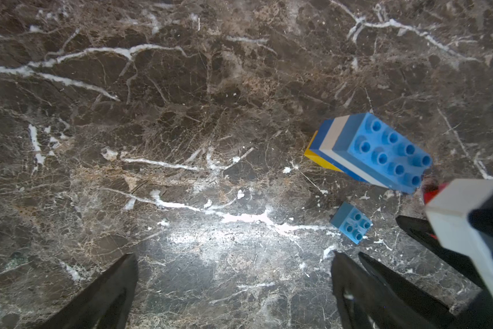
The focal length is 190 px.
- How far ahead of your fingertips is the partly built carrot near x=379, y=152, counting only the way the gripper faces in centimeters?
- 6.3 centimetres
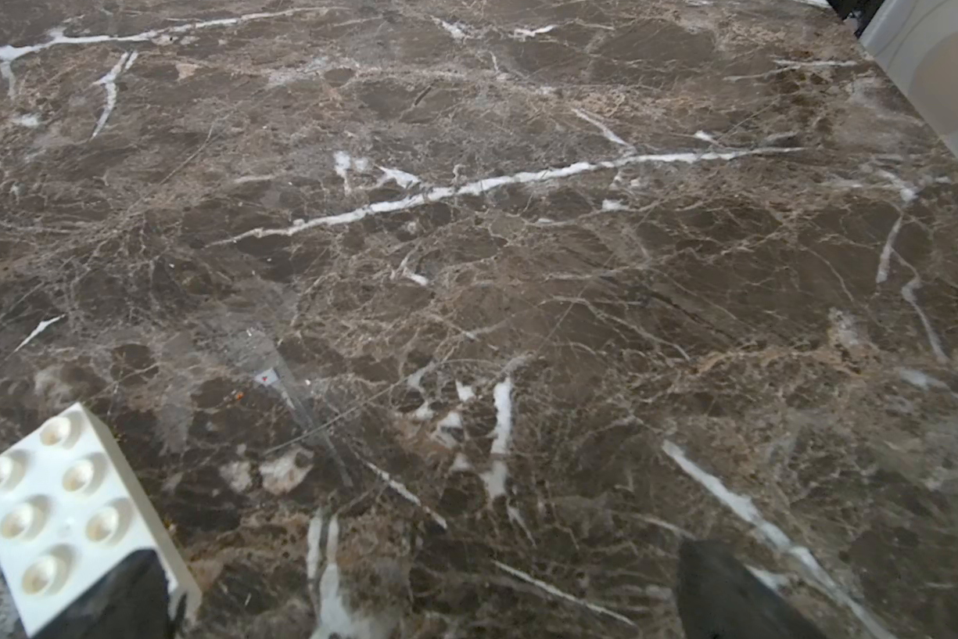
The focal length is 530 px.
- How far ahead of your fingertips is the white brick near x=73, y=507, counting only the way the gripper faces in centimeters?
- 3.7 centimetres
